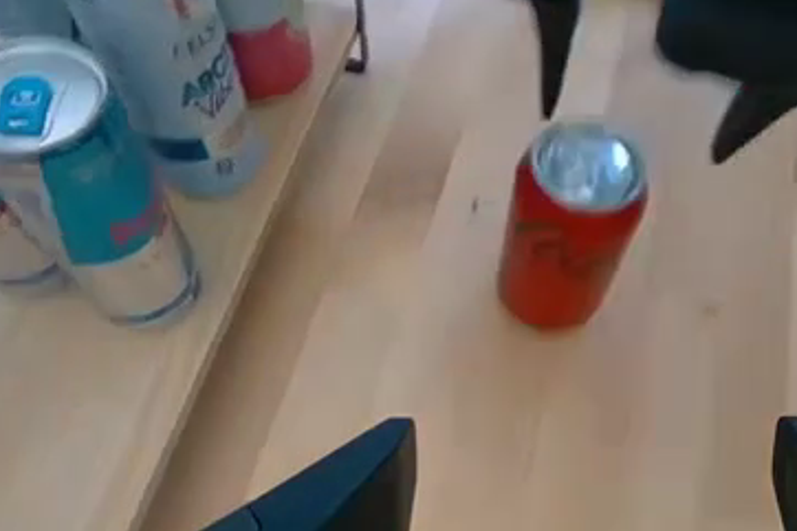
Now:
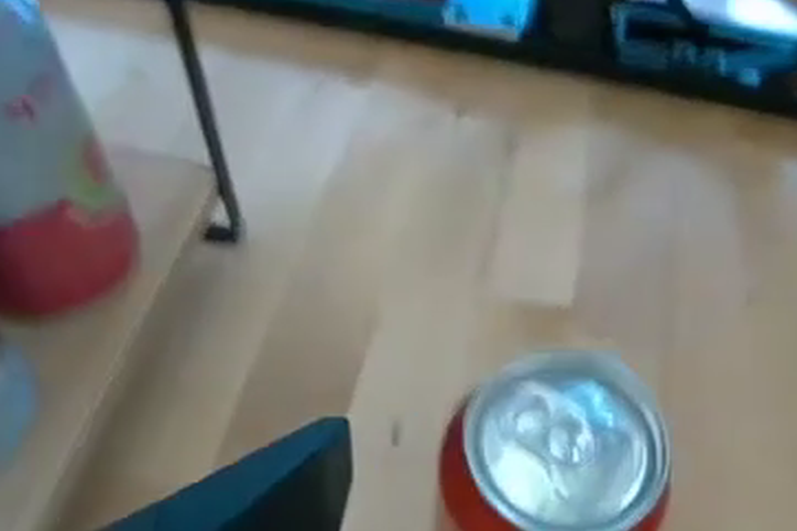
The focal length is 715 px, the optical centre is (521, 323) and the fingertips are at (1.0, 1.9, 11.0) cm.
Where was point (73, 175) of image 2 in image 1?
[290, 3]
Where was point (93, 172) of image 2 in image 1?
[298, 4]
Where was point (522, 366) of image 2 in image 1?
[568, 122]
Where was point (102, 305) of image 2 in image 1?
[292, 99]
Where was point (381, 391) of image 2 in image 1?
[465, 178]
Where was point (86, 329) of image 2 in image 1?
[283, 114]
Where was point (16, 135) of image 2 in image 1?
out of view
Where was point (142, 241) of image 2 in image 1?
[313, 60]
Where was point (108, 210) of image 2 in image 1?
[302, 33]
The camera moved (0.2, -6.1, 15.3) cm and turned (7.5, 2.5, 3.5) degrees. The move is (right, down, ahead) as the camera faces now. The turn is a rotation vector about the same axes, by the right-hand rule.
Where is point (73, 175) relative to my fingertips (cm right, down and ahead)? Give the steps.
Same point in image 1: (290, 3)
Lens distortion: small
Corrected for the turn = (290, 3) rotated by (-7.5, -2.5, -3.5) degrees = (251, 121)
Parallax in x = 251 - 73 = 178 px
Pixels from centre = 251 - 521 = -270 px
Depth = (focal length * move right - pixels from centre * move ahead) / parallax = (715 * 0.2 - (-270) * 15.3) / 178 = (143 - (-4131)) / 178 = 4274 / 178 = 24.0 cm
Right of the camera ~ -15.2 cm
Down from the camera ~ -5.0 cm
From the fingertips = (right, down, depth) - fingertips = (-15.2, -5.0, 24.0) - (1.0, 1.9, 11.0) = (-16.2, -6.9, 13.0) cm
Would closing now pinch that exact spot? no
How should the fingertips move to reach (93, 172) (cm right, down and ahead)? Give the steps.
Same point in image 1: (298, 4)
Lens distortion: small
Corrected for the turn = (298, 4) rotated by (-7.5, -2.5, -3.5) degrees = (259, 121)
Parallax in x = 259 - 93 = 166 px
Pixels from centre = 259 - 521 = -262 px
Depth = (focal length * move right - pixels from centre * move ahead) / parallax = (715 * 0.2 - (-262) * 15.3) / 166 = (143 - (-4008.6)) / 166 = 4151.6 / 166 = 25.0 cm
Right of the camera = (x - centre x) * depth / focal length = (93 - 521) * 25.0 / 715 = -15.0 cm
Down from the camera = (y - centre y) * depth / focal length = (172 - 323) * 25.0 / 715 = -5.3 cm
From the fingertips = (right, down, depth) - fingertips = (-15.0, -5.3, 25.0) - (1.0, 1.9, 11.0) = (-16.0, -7.2, 14.0) cm
Would closing now pinch that exact spot? no
